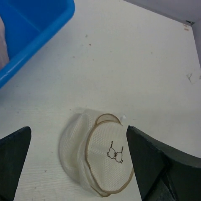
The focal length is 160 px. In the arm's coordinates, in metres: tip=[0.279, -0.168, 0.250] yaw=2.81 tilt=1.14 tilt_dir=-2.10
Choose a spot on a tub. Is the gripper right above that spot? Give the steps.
Tub: pixel (17, 67)
Where the gripper would land: (41, 137)
Error right in the picture ≈ -0.064 m
Error up in the picture ≈ 0.099 m
Picture right, in the arm's axes = (cos(yaw), sin(yaw)) = (cos(2.81), sin(2.81)) = (-0.946, 0.326)
Picture up, in the arm's axes = (-sin(yaw), cos(yaw)) = (-0.326, -0.946)
Move = error right × picture right + error up × picture up = -0.064 × (-0.946, 0.326) + 0.099 × (-0.326, -0.946) = (0.028, -0.115) m
Goal = tip + move = (0.279, -0.168) + (0.028, -0.115) = (0.307, -0.283) m
Distance to move = √(0.028² + (-0.115)²) = 0.118 m
Lined up (within 0.02 m)? 0.118 ≥ 0.02, so no
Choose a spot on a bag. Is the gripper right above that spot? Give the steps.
Bag: pixel (78, 130)
Where the gripper would land: (41, 137)
Error right in the picture ≈ 0.074 m
Error up in the picture ≈ 0.017 m
Picture right, in the arm's axes = (cos(yaw), sin(yaw)) = (cos(2.81), sin(2.81)) = (-0.946, 0.326)
Picture up, in the arm's axes = (-sin(yaw), cos(yaw)) = (-0.326, -0.946)
Move = error right × picture right + error up × picture up = 0.074 × (-0.946, 0.326) + 0.017 × (-0.326, -0.946) = (-0.076, 0.008) m
Goal = tip + move = (0.279, -0.168) + (-0.076, 0.008) = (0.203, -0.160) m
Distance to move = √((-0.076)² + 0.008²) = 0.076 m
Lined up (within 0.02 m)? 0.076 ≥ 0.02, so no
